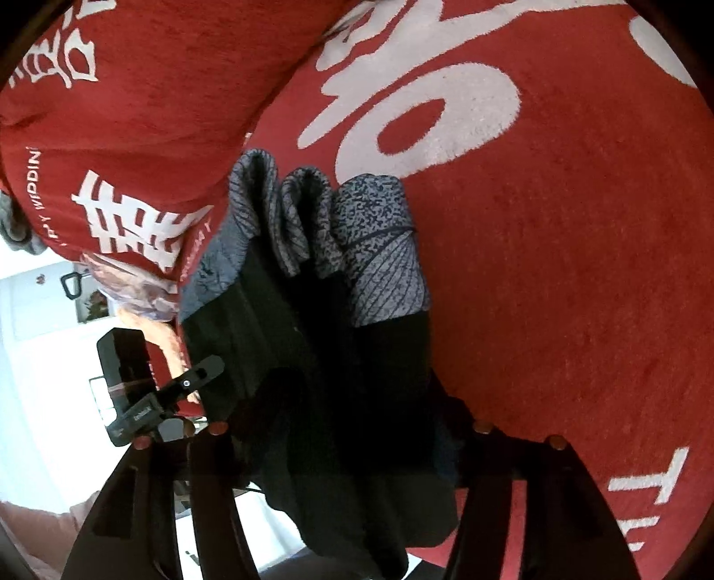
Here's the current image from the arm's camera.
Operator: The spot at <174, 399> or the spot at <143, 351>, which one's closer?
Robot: spot at <174, 399>
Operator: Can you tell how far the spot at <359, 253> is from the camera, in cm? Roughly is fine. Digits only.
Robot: 9
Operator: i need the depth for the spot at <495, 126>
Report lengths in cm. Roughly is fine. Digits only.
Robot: 9
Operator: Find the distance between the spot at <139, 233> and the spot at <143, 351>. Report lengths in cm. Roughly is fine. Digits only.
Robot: 35
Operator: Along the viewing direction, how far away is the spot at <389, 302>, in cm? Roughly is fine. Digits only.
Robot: 9
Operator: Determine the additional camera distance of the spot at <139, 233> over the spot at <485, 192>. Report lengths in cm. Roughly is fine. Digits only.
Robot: 36
